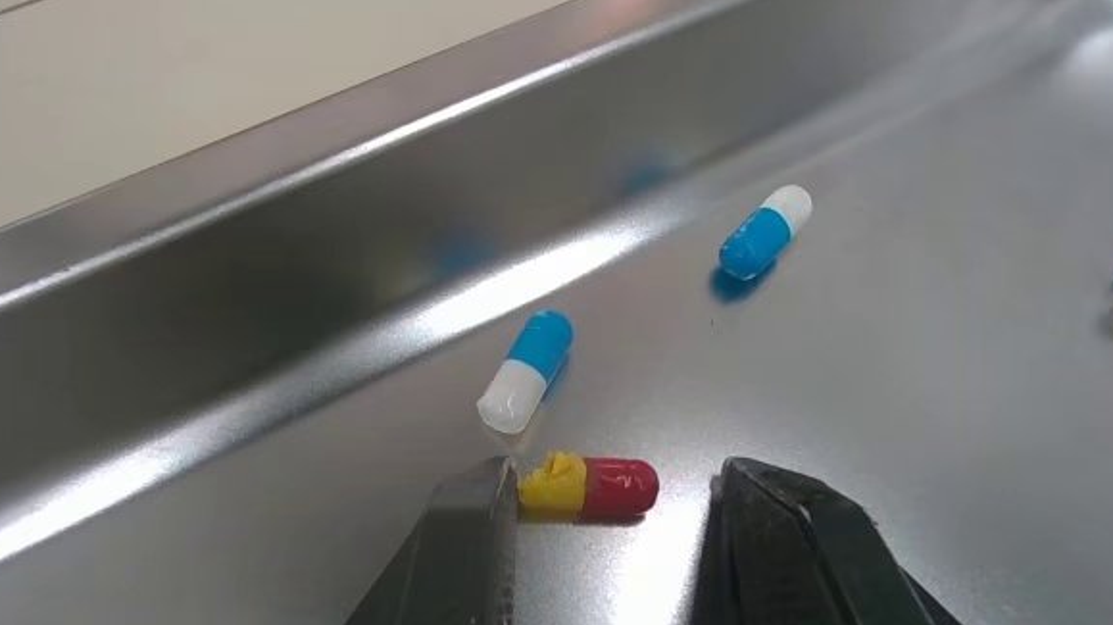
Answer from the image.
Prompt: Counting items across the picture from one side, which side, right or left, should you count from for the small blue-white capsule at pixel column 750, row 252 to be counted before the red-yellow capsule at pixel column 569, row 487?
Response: right

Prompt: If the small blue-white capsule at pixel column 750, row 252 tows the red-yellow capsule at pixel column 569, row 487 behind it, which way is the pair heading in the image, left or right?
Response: right

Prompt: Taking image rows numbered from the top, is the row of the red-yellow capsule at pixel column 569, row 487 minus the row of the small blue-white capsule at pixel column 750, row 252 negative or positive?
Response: positive

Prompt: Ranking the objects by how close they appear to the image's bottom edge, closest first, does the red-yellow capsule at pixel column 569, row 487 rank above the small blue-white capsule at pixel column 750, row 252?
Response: yes

